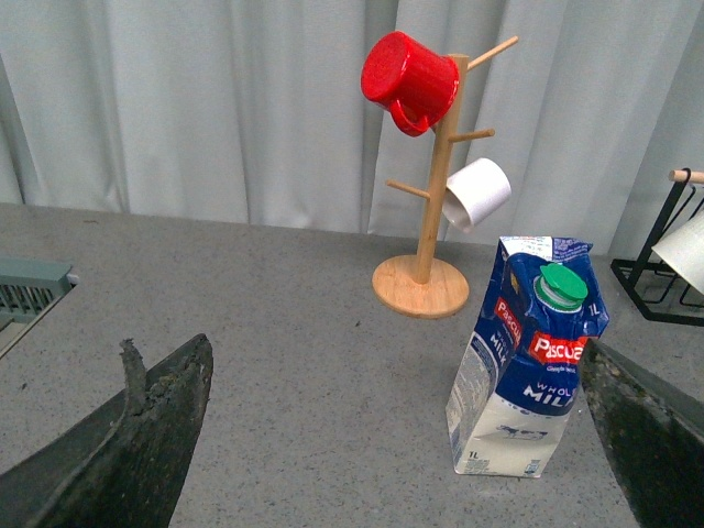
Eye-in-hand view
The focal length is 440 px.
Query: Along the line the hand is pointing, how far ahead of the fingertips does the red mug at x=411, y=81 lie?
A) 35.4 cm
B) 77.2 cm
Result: A) 35.4 cm
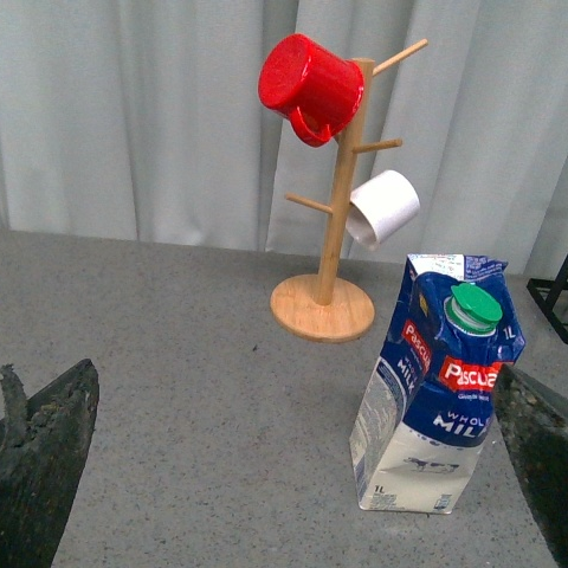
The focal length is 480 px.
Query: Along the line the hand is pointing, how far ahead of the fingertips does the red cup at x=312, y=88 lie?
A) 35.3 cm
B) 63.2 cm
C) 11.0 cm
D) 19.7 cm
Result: A) 35.3 cm
